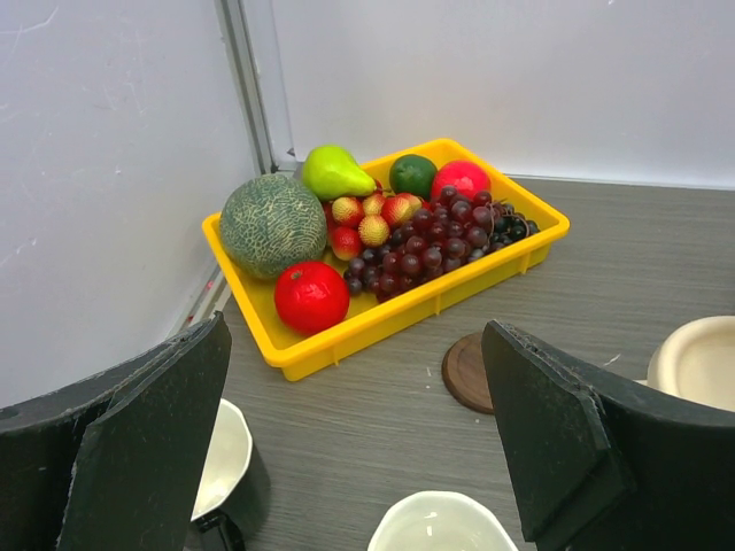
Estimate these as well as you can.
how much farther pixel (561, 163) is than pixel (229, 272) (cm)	21.5
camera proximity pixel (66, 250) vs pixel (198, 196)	pixel (66, 250)
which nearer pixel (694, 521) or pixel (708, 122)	pixel (694, 521)
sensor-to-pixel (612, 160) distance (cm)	67.2
